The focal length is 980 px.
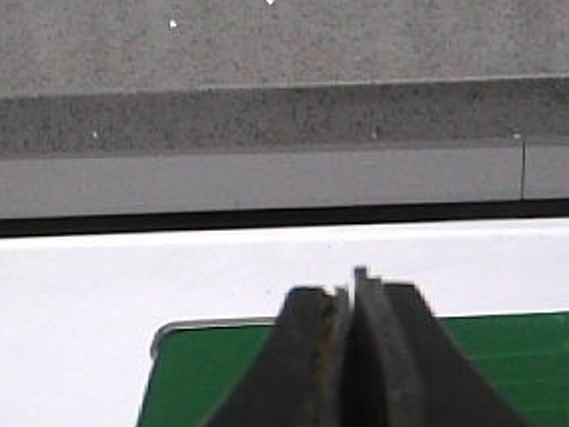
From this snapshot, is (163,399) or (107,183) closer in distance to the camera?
(163,399)

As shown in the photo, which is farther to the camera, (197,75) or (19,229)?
(19,229)

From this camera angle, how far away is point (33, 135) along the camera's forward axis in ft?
1.972

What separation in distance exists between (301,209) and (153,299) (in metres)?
0.113

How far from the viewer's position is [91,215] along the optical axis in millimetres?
634

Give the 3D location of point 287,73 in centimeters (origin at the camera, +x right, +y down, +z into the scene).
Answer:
(0.2, -8.3, 58.4)

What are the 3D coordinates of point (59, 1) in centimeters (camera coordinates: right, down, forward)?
(-16.5, -15.6, 72.6)

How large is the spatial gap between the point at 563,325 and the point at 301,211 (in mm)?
246

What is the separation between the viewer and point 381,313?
0.341 feet

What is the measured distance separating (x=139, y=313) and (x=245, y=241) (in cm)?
8.5

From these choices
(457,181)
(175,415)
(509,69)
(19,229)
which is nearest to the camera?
(175,415)

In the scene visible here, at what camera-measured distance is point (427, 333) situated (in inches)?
3.88

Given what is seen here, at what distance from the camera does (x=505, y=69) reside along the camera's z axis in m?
0.565

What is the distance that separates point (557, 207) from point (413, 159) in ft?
0.317

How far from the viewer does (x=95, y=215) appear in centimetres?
63.4

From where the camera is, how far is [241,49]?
619 millimetres

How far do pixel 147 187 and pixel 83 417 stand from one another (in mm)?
173

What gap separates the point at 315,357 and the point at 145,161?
1.709 feet

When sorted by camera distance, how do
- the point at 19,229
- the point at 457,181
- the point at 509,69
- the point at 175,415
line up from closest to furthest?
the point at 175,415, the point at 509,69, the point at 457,181, the point at 19,229

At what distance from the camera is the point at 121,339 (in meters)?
0.536

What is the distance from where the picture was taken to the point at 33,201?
631mm

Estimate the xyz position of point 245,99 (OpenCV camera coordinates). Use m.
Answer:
(-0.023, -0.066, 0.573)

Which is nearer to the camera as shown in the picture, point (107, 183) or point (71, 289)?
point (71, 289)
